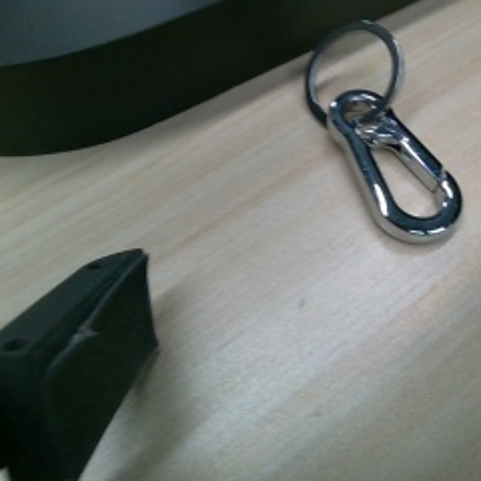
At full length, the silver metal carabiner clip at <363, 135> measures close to 0.049 m.
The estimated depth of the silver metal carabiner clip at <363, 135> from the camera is 0.121 m.
